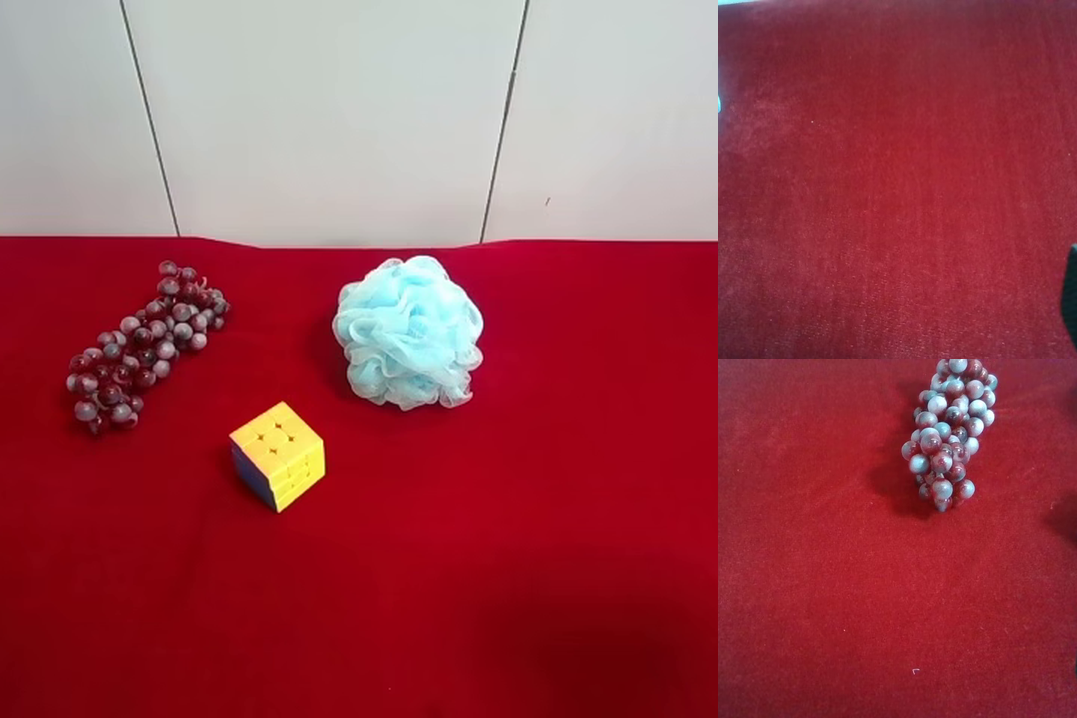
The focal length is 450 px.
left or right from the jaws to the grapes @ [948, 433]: right
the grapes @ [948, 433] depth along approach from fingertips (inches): 12.3
